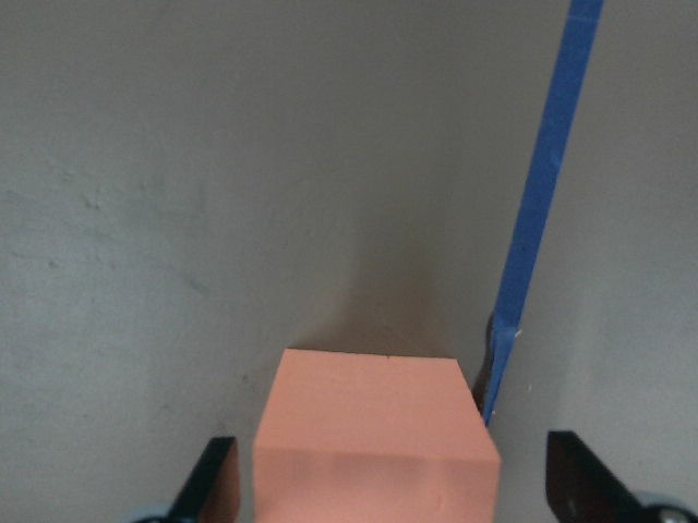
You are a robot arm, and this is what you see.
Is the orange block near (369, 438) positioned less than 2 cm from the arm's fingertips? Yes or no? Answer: no
